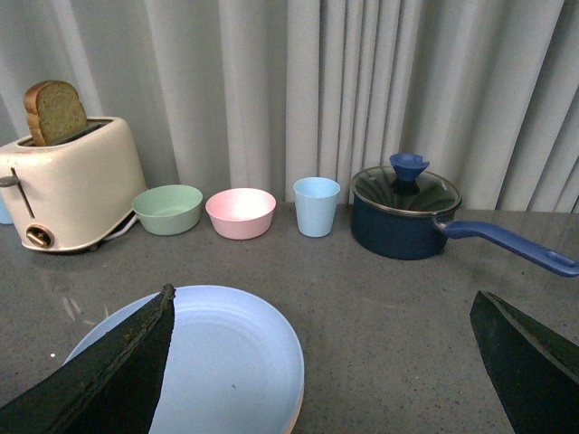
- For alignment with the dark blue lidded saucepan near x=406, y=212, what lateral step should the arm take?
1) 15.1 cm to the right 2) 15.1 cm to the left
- 1
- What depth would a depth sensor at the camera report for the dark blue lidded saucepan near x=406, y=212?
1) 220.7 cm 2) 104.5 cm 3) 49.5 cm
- 3
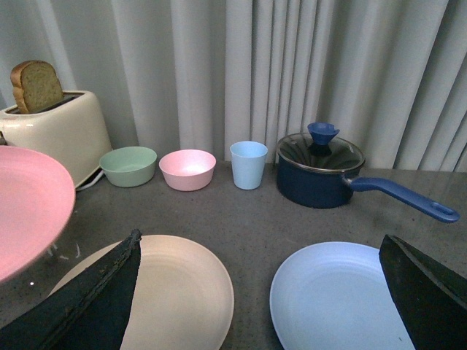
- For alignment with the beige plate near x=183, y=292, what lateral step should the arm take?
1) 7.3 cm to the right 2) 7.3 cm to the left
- 2
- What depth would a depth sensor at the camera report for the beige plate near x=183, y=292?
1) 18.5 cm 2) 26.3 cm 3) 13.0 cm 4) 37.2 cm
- 4
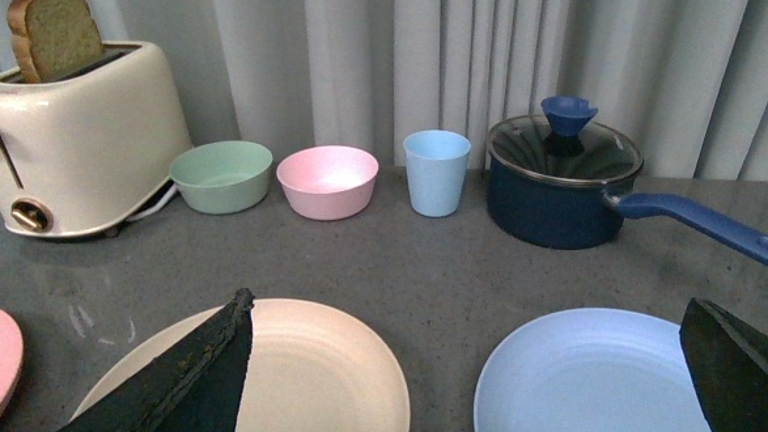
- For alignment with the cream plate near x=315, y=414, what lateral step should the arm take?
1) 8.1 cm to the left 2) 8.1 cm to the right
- 1
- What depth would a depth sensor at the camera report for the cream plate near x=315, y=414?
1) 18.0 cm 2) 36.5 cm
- 2
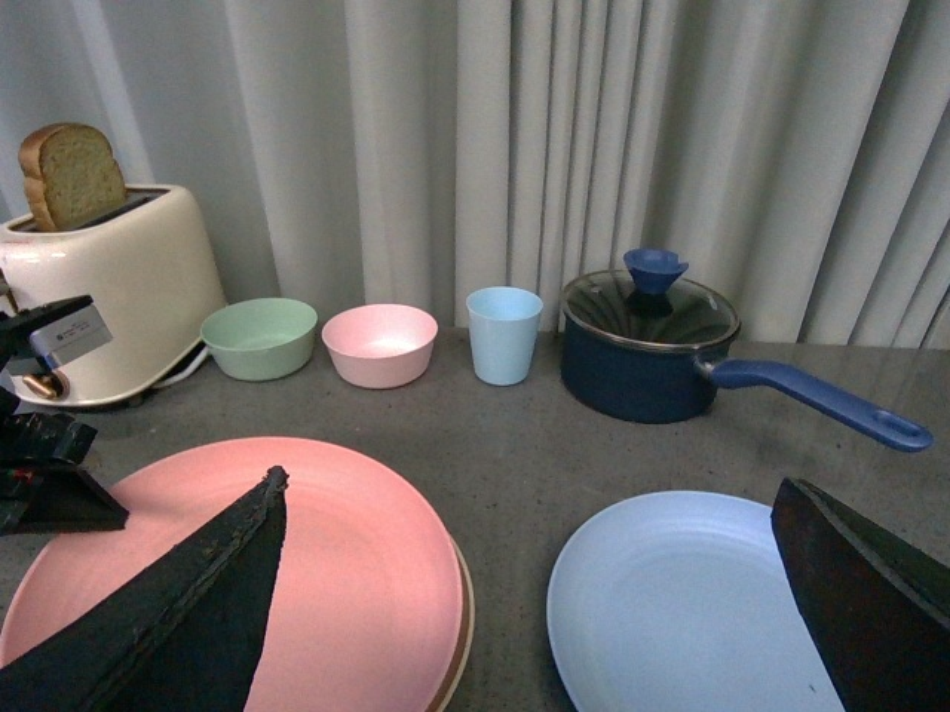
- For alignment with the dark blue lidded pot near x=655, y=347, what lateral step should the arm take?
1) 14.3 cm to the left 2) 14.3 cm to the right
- 2
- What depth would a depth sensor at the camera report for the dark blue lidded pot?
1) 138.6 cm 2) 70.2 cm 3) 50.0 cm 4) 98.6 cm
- 3
